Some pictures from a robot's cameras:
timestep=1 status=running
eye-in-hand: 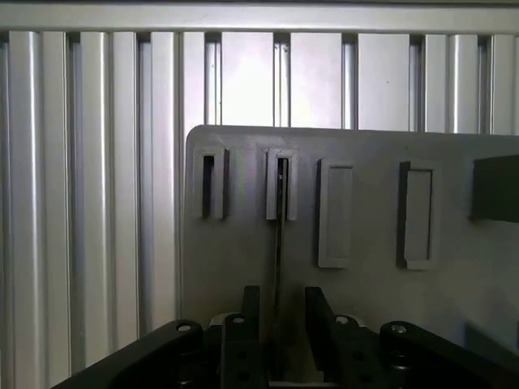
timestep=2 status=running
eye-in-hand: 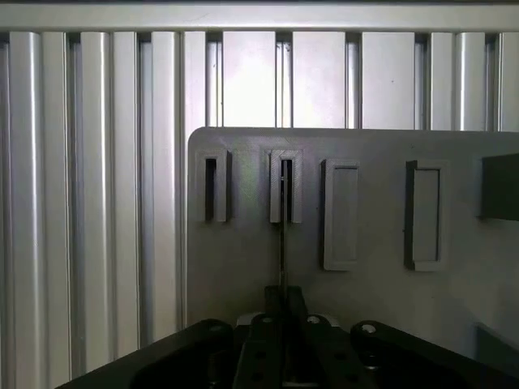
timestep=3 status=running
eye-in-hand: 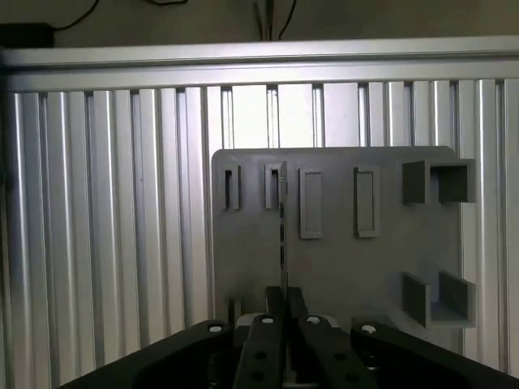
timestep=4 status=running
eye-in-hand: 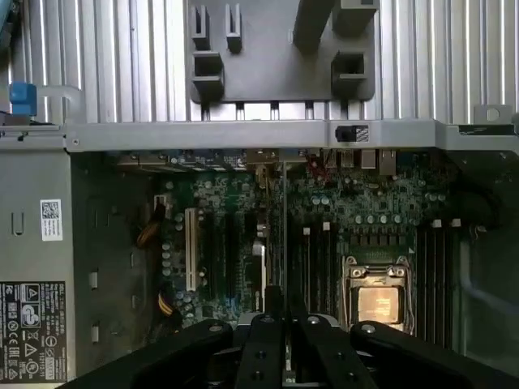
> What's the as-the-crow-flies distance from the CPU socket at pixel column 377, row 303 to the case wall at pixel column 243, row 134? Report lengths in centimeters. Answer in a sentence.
The Euclidean distance from the CPU socket at pixel column 377, row 303 to the case wall at pixel column 243, row 134 measures 25.1 centimeters.
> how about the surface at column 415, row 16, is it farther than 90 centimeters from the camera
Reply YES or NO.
NO.
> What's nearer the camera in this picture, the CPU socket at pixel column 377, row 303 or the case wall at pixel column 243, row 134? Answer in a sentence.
Out of the CPU socket at pixel column 377, row 303 and the case wall at pixel column 243, row 134, closest to the camera is the case wall.
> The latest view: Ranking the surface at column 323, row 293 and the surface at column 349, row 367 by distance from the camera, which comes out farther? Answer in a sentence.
Of the surface at column 323, row 293 and the surface at column 349, row 367, the one with the larger depth is the surface at column 323, row 293.
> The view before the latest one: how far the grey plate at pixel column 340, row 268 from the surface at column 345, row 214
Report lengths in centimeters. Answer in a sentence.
The grey plate at pixel column 340, row 268 and the surface at column 345, row 214 are 4.5 centimeters apart.
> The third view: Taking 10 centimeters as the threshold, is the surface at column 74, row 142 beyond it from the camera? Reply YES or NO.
YES.
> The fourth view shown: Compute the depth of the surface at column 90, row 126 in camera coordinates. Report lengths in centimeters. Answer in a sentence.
As far as I can tell, the surface at column 90, row 126 is 19.1 centimeters from the camera.
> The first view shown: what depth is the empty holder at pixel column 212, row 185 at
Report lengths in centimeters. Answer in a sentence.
The depth of the empty holder at pixel column 212, row 185 is 15.8 centimeters.
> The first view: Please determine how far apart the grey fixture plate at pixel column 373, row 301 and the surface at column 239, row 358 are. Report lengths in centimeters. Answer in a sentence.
The distance of the grey fixture plate at pixel column 373, row 301 from the surface at column 239, row 358 is about 11.8 centimeters.
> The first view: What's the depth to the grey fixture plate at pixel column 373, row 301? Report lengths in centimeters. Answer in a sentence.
From the lens, the grey fixture plate at pixel column 373, row 301 is about 17.8 centimeters away.
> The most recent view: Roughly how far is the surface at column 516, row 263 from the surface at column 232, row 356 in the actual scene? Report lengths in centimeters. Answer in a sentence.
Measured point to point, the surface at column 516, row 263 and the surface at column 232, row 356 are 28.5 centimeters apart.
